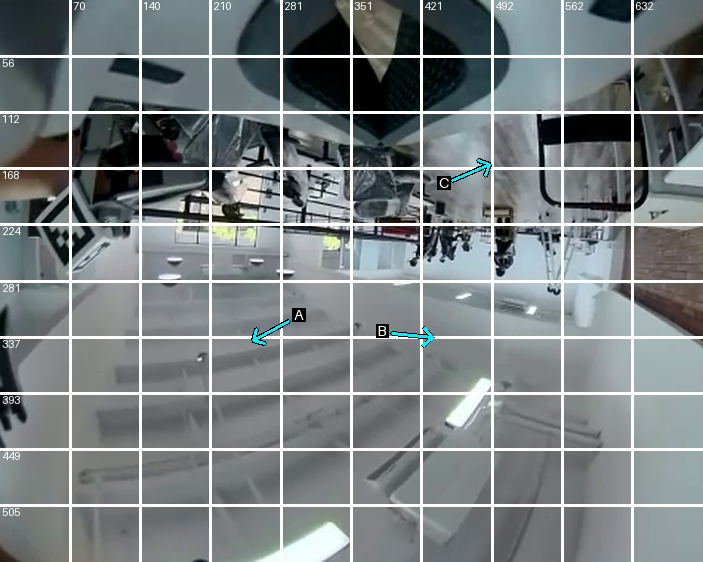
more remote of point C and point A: point A
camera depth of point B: 4.47 metres
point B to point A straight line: 4.01 metres
